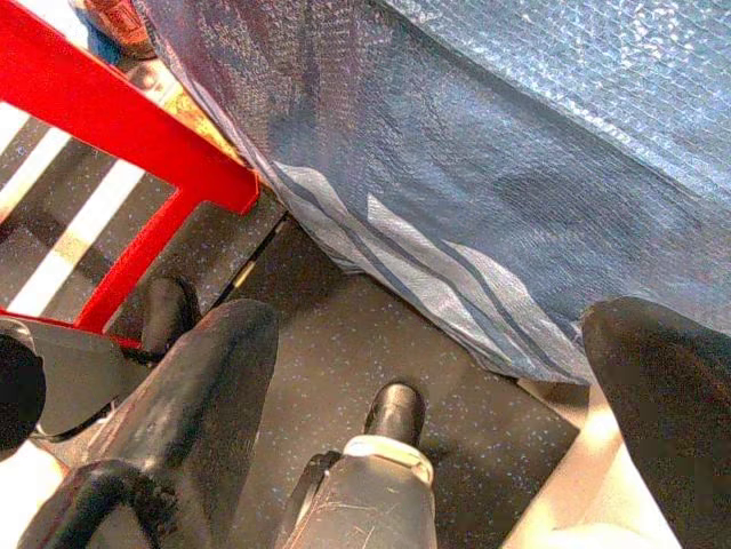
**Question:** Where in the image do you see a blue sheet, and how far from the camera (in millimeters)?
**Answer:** [481, 159], 177 millimetres

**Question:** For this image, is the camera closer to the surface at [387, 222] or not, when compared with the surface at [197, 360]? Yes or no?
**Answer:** no

